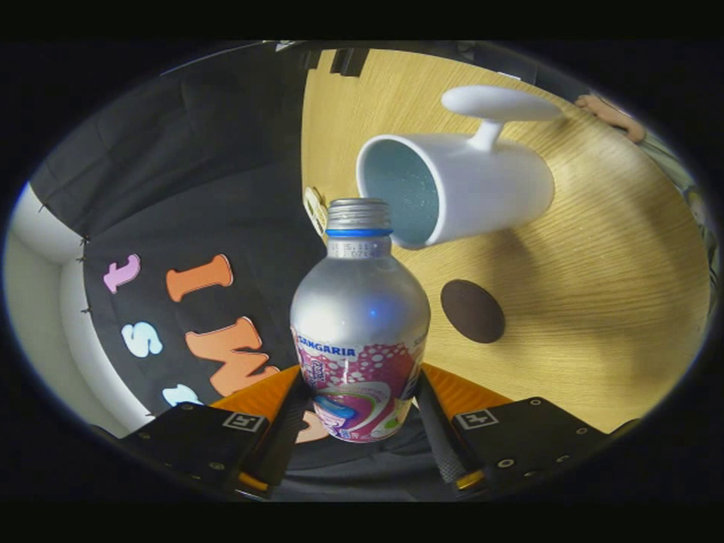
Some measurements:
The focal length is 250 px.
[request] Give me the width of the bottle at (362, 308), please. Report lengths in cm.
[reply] roughly 5.9 cm
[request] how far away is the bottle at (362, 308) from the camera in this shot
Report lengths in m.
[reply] roughly 0.090 m
